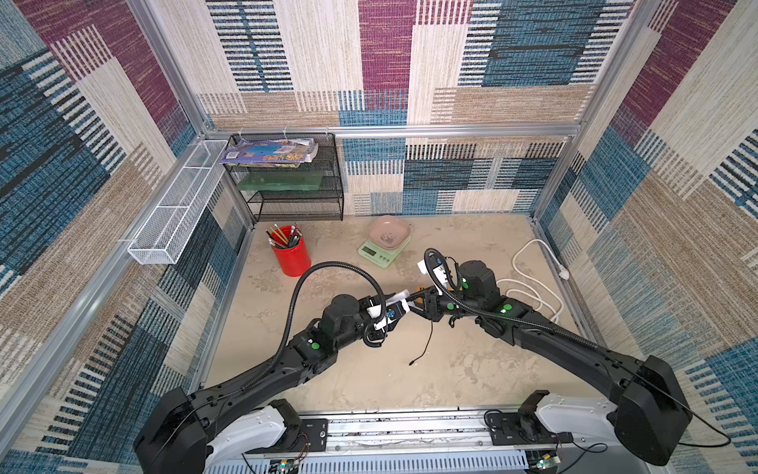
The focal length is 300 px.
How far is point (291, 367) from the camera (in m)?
0.534
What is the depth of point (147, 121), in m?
0.736
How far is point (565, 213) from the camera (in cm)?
108.3
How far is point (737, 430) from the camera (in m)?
0.574
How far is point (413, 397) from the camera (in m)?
0.808
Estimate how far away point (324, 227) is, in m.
1.202
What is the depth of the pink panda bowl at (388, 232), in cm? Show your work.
Edge pixels: (367, 232), (409, 232)
Physical size: about 15.7 cm
Size in pixels = 409 - 367 = 42 px
Distance = focal length * physical size / size in pixels = 300 * 15.7 / 42 = 112.1 cm
